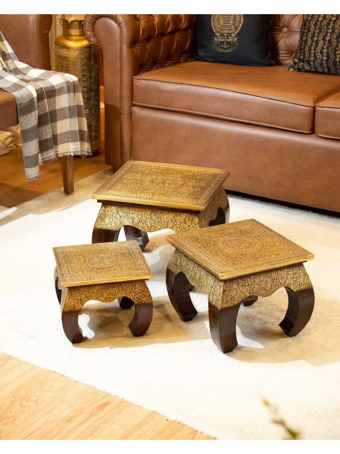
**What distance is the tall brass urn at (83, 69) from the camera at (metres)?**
4.28 metres

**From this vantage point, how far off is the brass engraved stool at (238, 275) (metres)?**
2.75 metres

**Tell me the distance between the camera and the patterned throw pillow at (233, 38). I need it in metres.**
4.12 metres

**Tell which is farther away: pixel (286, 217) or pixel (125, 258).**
Pixel (286, 217)

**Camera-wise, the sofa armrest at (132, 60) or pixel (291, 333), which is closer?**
Pixel (291, 333)

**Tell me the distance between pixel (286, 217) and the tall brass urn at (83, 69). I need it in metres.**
1.36 metres

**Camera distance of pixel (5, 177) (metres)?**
4.12 metres

